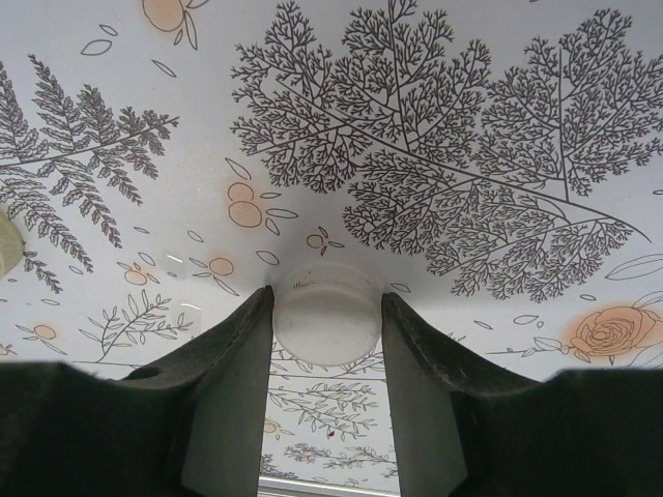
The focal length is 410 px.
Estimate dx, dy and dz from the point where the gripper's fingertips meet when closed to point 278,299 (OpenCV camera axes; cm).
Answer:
(-1.8, 0.0, -0.5)

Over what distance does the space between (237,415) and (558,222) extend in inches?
4.34

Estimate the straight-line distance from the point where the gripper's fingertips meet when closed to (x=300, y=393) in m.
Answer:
0.06

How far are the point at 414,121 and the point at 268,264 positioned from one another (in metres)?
0.07

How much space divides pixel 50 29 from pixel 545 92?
13.2 cm

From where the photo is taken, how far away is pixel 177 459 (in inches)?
2.42

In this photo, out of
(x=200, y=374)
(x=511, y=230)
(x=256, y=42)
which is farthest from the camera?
(x=511, y=230)

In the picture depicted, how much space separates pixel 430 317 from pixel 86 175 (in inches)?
5.02

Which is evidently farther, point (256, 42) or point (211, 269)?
point (211, 269)

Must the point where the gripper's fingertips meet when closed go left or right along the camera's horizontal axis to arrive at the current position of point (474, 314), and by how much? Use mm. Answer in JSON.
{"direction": "right", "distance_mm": 54}

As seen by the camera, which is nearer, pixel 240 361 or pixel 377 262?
pixel 240 361

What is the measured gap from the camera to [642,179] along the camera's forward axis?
0.392ft

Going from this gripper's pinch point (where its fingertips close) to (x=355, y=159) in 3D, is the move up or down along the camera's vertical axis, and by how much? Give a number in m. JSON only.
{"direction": "up", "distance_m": 0.045}

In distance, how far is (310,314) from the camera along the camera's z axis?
139 mm

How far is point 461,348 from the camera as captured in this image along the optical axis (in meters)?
0.09

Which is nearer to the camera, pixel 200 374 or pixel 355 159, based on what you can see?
pixel 200 374

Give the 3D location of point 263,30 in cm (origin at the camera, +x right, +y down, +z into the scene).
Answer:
(-1.8, -5.5, 10.3)

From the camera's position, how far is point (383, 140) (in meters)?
0.12

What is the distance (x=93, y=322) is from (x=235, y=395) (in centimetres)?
10.8

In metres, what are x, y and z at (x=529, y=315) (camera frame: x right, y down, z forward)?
(0.073, 0.025, 0.150)

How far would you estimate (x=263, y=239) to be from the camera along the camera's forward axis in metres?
0.14

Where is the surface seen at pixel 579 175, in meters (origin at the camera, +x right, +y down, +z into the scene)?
(0.073, -0.021, 0.120)

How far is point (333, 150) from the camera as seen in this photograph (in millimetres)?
120

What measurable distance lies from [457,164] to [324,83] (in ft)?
0.15

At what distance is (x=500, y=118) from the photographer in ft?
0.37

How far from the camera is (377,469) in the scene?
0.21 meters

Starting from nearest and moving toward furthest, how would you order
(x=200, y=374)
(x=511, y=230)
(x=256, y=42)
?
1. (x=200, y=374)
2. (x=256, y=42)
3. (x=511, y=230)
